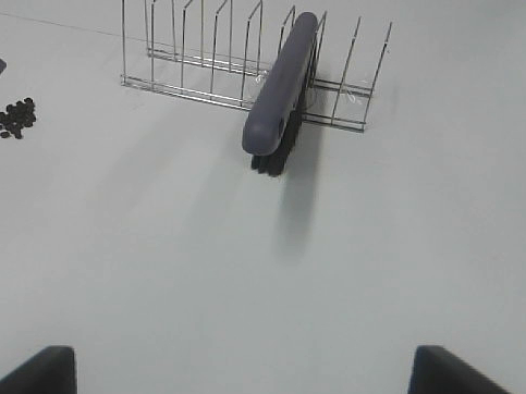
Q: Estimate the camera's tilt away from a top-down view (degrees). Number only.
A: 48
